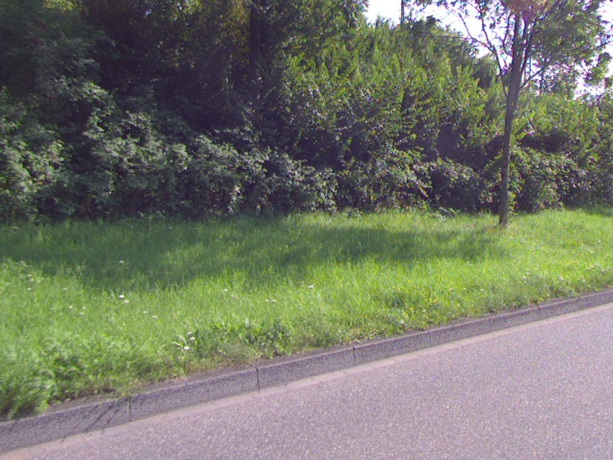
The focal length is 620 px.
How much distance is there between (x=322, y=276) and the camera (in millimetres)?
8009

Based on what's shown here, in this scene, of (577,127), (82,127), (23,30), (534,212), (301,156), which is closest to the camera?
(23,30)

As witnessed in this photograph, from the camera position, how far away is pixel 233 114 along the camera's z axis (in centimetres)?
1508

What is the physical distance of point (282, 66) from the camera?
50.4 ft

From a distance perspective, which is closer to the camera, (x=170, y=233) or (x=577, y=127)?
(x=170, y=233)

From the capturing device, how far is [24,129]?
11.7m

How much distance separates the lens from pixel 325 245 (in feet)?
31.4

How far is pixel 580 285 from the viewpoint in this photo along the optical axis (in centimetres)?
830

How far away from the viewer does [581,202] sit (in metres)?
19.9

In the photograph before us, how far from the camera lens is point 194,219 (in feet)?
39.3

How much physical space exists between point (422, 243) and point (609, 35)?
6219 millimetres

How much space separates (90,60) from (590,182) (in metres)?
15.7

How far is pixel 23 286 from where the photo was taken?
22.2 ft

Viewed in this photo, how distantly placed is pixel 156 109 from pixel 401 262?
838 cm

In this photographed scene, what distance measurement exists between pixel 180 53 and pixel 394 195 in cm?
632

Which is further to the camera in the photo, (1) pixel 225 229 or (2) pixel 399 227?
(2) pixel 399 227

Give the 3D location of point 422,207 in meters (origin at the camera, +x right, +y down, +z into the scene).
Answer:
(3.01, -0.55, 15.90)

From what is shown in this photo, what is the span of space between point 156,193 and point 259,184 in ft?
7.33

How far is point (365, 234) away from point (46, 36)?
734cm

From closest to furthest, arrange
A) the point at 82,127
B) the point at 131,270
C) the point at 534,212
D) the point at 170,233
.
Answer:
the point at 131,270
the point at 170,233
the point at 82,127
the point at 534,212

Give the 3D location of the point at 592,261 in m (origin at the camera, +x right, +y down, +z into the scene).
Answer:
(4.67, 0.49, 10.00)

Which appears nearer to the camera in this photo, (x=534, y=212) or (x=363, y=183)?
(x=363, y=183)

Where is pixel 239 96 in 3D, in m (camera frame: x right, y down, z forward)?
(-1.75, -3.38, 16.03)
